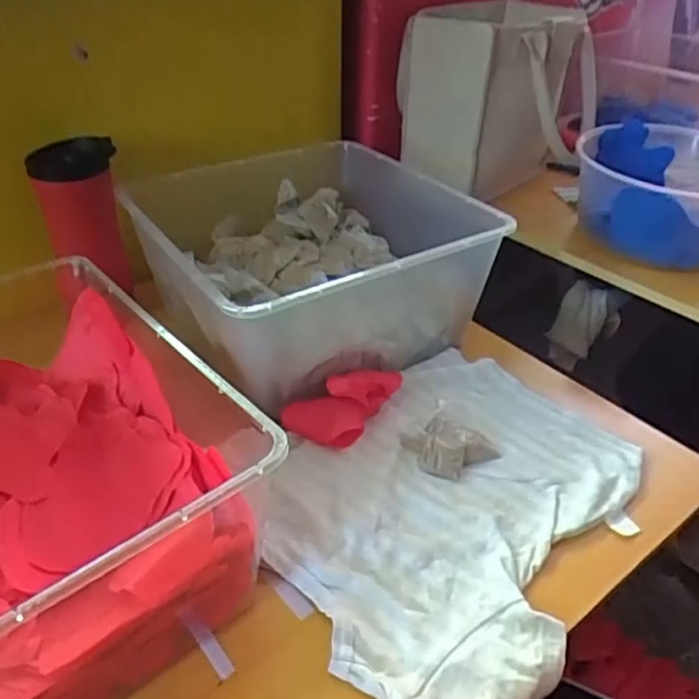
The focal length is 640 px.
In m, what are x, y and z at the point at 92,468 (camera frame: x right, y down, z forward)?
(-0.179, 0.083, 0.445)

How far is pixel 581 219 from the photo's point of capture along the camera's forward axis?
2.527 feet

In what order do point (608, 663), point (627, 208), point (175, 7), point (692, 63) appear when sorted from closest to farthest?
1. point (627, 208)
2. point (608, 663)
3. point (175, 7)
4. point (692, 63)

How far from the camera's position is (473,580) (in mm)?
446

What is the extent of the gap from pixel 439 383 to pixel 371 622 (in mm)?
254

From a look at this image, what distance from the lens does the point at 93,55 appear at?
1297 mm

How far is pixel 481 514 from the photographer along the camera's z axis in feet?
1.599

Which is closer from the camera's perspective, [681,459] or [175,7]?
[681,459]

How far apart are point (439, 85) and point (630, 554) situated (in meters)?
0.629

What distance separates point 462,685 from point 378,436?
8.60 inches

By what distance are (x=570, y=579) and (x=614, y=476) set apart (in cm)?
10.9

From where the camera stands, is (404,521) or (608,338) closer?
(404,521)

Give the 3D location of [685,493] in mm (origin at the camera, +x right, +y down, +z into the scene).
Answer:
(274, 118, 521)

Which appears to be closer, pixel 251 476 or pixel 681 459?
pixel 251 476

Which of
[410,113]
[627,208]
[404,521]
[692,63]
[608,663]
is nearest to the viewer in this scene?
[404,521]

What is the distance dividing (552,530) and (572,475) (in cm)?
6.4

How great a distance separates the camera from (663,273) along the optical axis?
2.357ft

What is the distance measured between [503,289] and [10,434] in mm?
1322

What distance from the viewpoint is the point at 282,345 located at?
561 mm

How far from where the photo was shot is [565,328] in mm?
933

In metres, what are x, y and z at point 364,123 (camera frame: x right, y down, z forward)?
(0.022, -0.342, 0.963)

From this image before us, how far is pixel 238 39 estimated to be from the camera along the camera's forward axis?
109.3cm

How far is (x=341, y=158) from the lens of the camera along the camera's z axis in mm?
788
